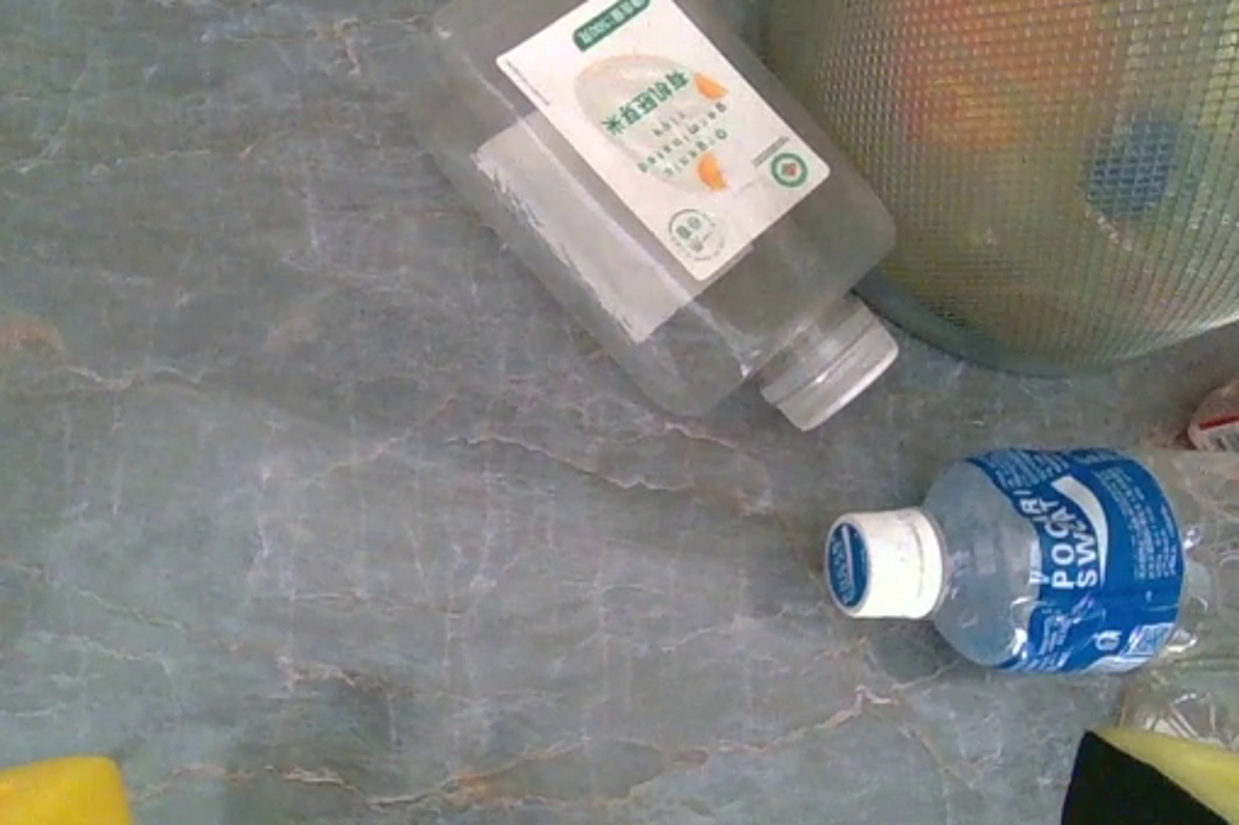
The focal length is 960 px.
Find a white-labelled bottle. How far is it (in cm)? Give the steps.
Location: (656, 161)
Edges: (552, 291), (777, 86)
Size in the image = √((777 - 552)² + (291 - 86)²) = 304 px
Real size ≈ 9.3 cm
Depth = focal length × real size / size in the image = 960 × 9.3 / 304 = 29.4 cm
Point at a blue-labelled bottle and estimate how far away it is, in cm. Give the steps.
Location: (1081, 558)
Edges: (1097, 449), (1097, 672)
Size in the image = 672 - 449 = 223 px
Real size ≈ 6.5 cm
Depth = focal length × real size / size in the image = 960 × 6.5 / 223 = 28.0 cm
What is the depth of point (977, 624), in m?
0.270
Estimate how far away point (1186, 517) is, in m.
0.272
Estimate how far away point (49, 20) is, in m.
0.300
